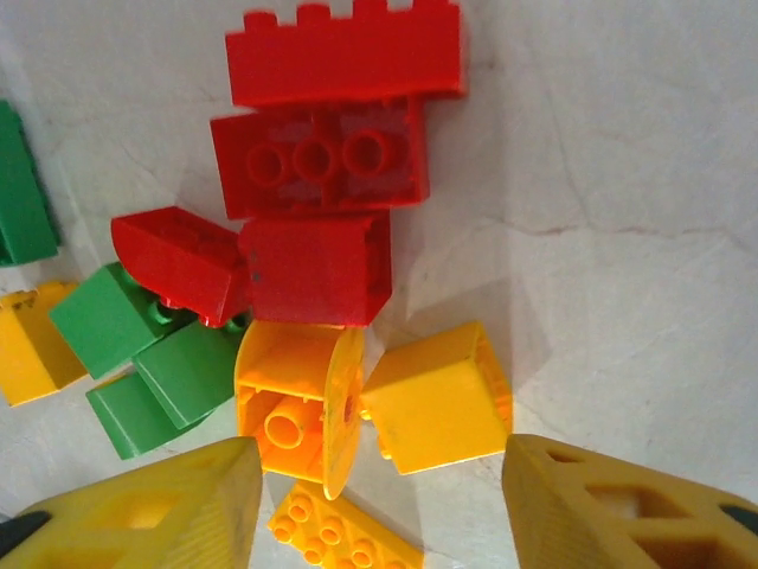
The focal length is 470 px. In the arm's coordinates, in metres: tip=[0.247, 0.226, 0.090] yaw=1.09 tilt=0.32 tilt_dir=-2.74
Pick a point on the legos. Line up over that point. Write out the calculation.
Legos: at (319, 255)
Going straight down, the gripper lands at: (424, 354)
Offset right in the image ≈ -0.030 m
Offset up in the image ≈ 0.032 m
Image right, in the arm's axes = (cos(yaw), sin(yaw)) = (cos(1.09), sin(1.09)) = (0.462, 0.887)
Image up, in the arm's axes = (-sin(yaw), cos(yaw)) = (-0.887, 0.462)
Move = offset right · image right + offset up · image up = -0.030 · (0.462, 0.887) + 0.032 · (-0.887, 0.462) = (-0.042, -0.012) m
Goal = tip + move = (0.247, 0.226) + (-0.042, -0.012) = (0.205, 0.214) m
Length of the move = √((-0.042)² + (-0.012)²) = 0.044 m
Lined up before the move (within 0.02 m)? 0.044 ≥ 0.02, so no
